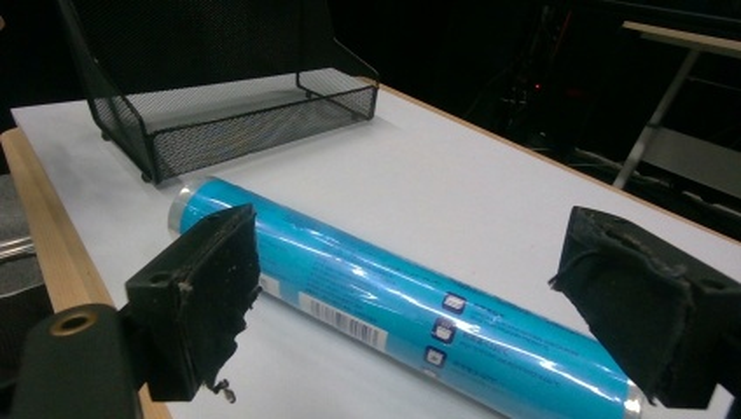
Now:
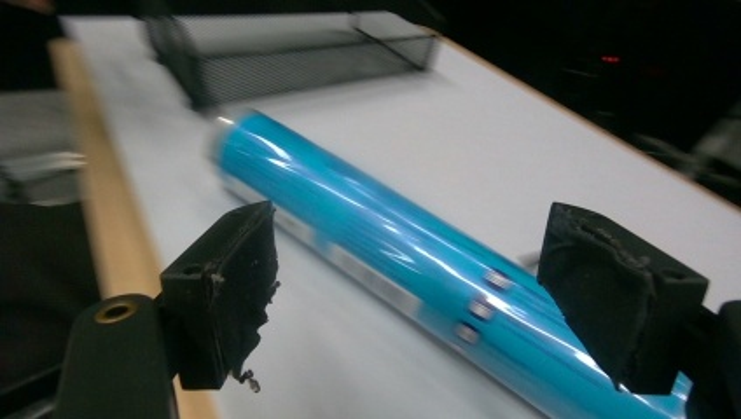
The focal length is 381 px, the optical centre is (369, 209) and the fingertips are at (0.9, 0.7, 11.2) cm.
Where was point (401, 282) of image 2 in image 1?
[368, 319]
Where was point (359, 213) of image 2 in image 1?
[322, 261]
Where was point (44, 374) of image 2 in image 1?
out of view
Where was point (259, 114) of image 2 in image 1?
[215, 179]
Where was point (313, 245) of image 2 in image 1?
[282, 296]
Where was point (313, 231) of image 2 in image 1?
[281, 283]
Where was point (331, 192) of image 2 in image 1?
[293, 245]
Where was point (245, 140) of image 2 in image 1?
[204, 205]
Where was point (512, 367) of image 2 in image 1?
[480, 381]
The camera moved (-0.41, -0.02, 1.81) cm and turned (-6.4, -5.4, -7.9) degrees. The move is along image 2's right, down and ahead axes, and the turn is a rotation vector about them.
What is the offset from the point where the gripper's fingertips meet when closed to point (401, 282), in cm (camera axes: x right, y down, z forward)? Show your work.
Same point in image 1: (368, 319)
Lens distortion: small
With the camera's turn undone = (368, 319) rotated by (6.4, 5.4, 7.9) degrees = (392, 276)
Disparity in x = 392 - 401 = -9 px, too small to triangulate
Depth by eye ≈ 20.8 cm
Right of the camera = (x - centre x) × depth / focal length = (401 - 369) × 20.8 / 381 = 1.7 cm
Down from the camera = (y - centre y) × depth / focal length = (282 - 209) × 20.8 / 381 = 4.0 cm
From the fingertips = (right, down, depth) - fingertips = (1.7, 4.0, 20.8) - (0.9, 0.7, 11.2) = (0.8, 3.3, 9.6) cm
Would the fingertips close on that exact spot? no
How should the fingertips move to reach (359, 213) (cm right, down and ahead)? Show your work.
Same point in image 1: (322, 261)
Lens distortion: small
With the camera's turn undone = (322, 261) rotated by (6.4, 5.4, 7.9) degrees = (355, 214)
Disparity in x = 355 - 359 = -4 px, too small to triangulate
Depth by eye ≈ 21.9 cm
Right of the camera = (x - centre x) × depth / focal length = (359 - 369) × 21.9 / 381 = -0.6 cm
Down from the camera = (y - centre y) × depth / focal length = (213 - 209) × 21.9 / 381 = 0.2 cm
From the fingertips = (right, down, depth) - fingertips = (-0.6, 0.2, 21.9) - (0.9, 0.7, 11.2) = (-1.5, -0.5, 10.7) cm
Would the fingertips close on that exact spot? no
